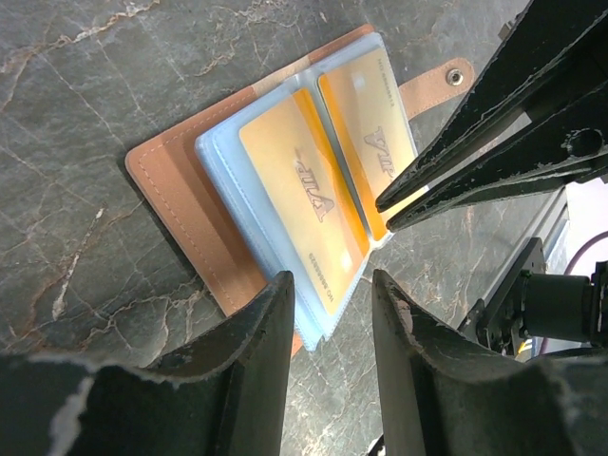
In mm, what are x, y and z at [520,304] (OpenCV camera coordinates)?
(206, 73, 375)

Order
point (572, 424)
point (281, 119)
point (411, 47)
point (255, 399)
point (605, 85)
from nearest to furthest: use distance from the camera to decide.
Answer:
point (572, 424)
point (255, 399)
point (605, 85)
point (281, 119)
point (411, 47)

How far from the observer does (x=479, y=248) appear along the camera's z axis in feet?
1.12

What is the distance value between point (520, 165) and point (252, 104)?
94mm

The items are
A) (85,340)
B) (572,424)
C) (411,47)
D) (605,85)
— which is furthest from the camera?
(411,47)

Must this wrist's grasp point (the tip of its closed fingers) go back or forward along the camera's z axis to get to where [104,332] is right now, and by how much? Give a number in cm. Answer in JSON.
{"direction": "back", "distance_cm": 2.2}

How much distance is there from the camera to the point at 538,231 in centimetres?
48.1

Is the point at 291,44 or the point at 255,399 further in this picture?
the point at 291,44

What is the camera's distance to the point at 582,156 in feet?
0.38

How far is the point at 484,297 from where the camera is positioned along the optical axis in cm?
34.9

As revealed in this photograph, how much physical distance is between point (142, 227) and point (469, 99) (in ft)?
0.38

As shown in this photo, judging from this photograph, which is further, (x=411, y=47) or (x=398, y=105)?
(x=411, y=47)

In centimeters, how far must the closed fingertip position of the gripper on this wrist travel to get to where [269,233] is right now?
2.8

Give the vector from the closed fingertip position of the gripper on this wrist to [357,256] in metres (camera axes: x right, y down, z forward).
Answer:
(0.016, -0.005, 0.049)

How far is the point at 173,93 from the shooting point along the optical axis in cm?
14.4

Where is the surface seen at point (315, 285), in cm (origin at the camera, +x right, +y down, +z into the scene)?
(0.5, 2.3, 16.7)

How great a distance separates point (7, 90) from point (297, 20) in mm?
122

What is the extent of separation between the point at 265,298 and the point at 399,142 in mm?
140

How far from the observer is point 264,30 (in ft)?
0.57

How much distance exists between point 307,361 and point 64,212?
0.384ft

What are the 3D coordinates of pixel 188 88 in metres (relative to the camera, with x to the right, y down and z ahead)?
(-0.040, -0.049, 0.148)

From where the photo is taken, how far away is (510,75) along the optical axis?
12.2 centimetres

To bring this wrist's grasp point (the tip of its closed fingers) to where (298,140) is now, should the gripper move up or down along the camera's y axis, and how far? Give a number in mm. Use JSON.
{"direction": "up", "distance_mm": 55}

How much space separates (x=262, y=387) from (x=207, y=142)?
0.255 ft

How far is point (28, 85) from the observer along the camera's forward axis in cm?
11.5

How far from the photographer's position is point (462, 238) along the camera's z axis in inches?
12.42

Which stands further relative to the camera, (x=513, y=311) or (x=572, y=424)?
(x=513, y=311)
